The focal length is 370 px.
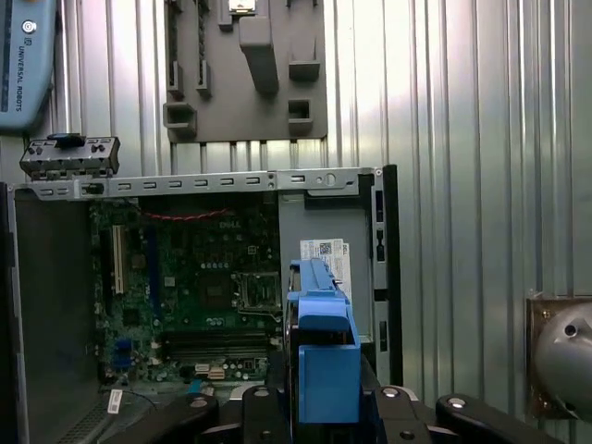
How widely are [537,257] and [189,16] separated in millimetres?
555

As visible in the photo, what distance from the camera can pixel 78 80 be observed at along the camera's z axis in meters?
0.48

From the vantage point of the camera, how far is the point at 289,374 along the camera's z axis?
4.99 inches

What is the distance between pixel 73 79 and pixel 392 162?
438mm

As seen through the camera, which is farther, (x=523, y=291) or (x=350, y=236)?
(x=523, y=291)

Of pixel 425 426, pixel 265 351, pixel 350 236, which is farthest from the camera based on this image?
pixel 265 351

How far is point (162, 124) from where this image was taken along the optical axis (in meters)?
0.48

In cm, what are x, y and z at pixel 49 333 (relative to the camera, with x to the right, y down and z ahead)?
(-25.9, 11.2, 38.0)

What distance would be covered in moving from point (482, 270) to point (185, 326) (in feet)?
1.29

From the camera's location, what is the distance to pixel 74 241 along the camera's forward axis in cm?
43.0

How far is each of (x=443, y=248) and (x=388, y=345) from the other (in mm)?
215

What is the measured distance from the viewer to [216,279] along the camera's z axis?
1.526 ft

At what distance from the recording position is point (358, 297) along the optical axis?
0.32m

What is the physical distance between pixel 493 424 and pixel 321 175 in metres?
0.23

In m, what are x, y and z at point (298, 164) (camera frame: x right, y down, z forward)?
(0.003, -0.082, 0.481)

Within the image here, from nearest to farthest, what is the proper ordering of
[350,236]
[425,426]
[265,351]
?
[425,426] → [350,236] → [265,351]

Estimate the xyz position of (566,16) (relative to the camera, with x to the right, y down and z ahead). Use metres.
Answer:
(0.353, -0.275, 0.473)

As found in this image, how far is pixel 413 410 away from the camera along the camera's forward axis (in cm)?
10.5

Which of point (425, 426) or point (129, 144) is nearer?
point (425, 426)

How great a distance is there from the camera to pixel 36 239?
351 millimetres

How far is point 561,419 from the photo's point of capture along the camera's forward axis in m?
0.47

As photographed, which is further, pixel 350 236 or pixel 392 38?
pixel 392 38

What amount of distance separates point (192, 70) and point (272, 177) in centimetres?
25.5
